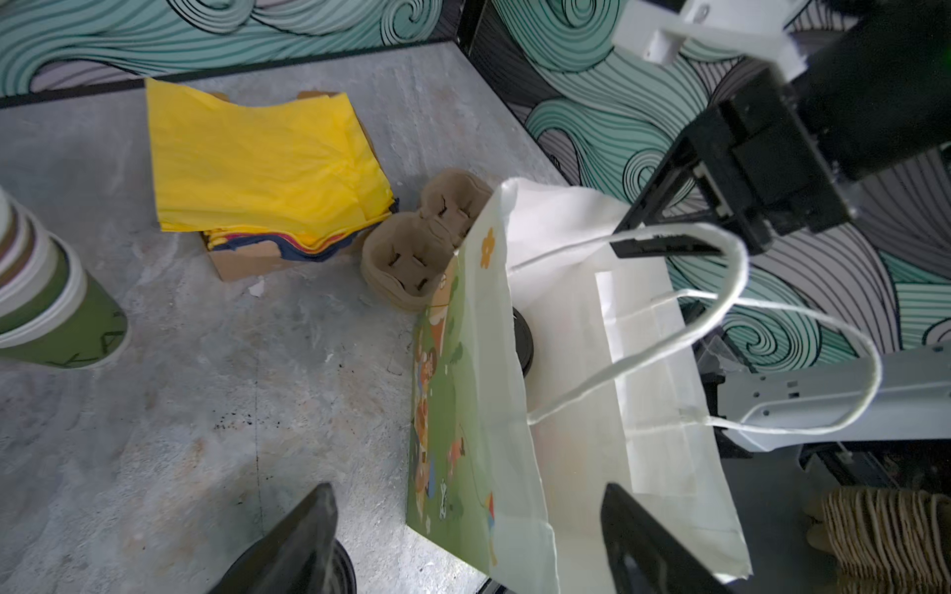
Query: how far r the fingers from the green cup located at 77,335
No need to be exact.
Result: ~35 cm
